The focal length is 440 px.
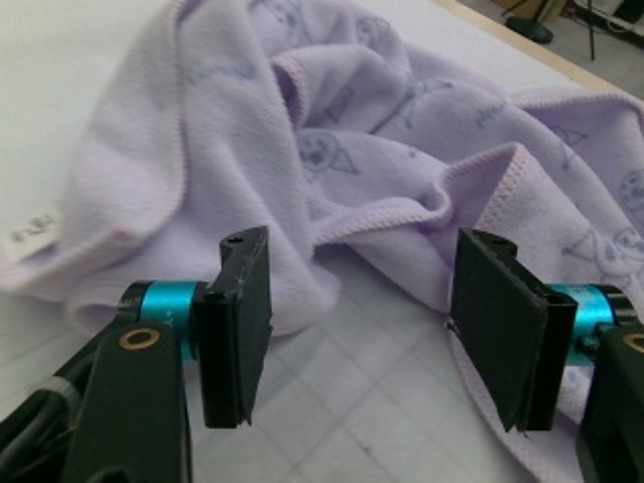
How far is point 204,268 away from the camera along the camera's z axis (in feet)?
0.40

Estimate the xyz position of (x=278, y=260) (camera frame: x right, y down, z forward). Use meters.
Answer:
(-0.012, 0.005, 0.123)

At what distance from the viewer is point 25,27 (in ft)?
0.80

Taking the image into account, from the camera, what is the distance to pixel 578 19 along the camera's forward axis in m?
2.65

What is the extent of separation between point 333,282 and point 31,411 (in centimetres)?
11.3

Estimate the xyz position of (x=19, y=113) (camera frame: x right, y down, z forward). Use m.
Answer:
(-0.138, -0.058, 0.196)

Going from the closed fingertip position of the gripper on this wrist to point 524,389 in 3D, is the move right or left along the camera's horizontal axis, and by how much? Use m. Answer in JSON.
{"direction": "right", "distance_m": 0.024}

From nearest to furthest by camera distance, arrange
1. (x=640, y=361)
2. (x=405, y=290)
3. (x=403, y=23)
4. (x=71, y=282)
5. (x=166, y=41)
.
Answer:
(x=640, y=361) < (x=71, y=282) < (x=166, y=41) < (x=405, y=290) < (x=403, y=23)

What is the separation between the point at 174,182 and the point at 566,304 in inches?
4.32

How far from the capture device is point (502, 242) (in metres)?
0.09

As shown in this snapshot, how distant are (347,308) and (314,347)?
21 millimetres

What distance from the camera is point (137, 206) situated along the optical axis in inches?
5.04

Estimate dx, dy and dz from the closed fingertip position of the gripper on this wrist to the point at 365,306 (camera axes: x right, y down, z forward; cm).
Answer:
(0.7, 1.9, 5.5)

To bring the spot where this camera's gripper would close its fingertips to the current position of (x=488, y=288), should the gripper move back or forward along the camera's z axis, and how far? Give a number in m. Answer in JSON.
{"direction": "back", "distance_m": 0.024}

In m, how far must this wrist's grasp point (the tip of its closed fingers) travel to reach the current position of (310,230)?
0.03

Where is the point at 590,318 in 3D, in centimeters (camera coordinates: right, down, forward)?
(4.7, 1.3, 7.6)

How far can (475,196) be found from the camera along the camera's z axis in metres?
0.17

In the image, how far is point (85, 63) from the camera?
23.3 cm

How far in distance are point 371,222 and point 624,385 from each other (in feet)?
0.30

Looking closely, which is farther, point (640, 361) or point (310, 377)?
point (310, 377)

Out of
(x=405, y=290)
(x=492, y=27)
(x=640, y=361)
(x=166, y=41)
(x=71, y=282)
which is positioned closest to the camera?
(x=640, y=361)

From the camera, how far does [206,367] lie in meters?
0.07

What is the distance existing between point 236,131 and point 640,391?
4.75 inches

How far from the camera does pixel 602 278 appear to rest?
6.25 inches

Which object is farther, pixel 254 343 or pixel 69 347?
pixel 69 347

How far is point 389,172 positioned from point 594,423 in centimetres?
12.2

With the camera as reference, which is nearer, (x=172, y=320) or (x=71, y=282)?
(x=172, y=320)
